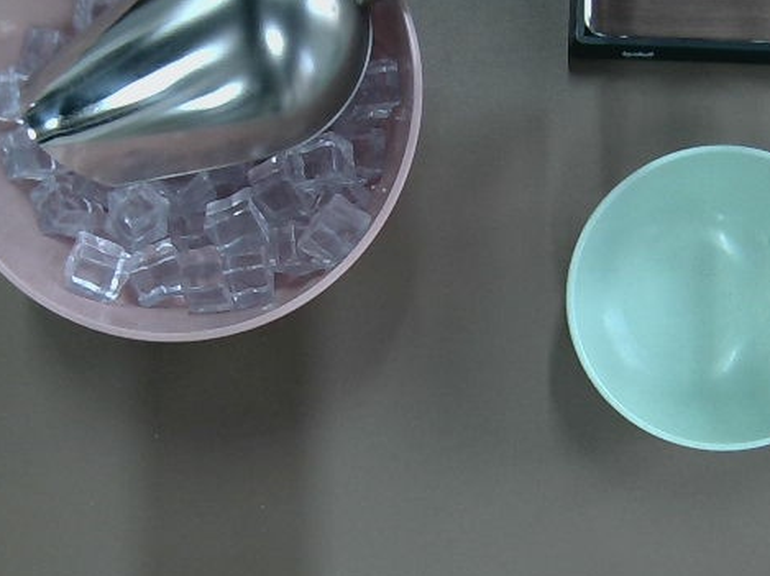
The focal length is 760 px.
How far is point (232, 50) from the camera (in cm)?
29.1
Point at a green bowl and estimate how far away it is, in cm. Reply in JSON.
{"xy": [723, 288], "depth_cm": 38.6}
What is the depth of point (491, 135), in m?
0.40
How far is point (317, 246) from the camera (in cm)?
33.9
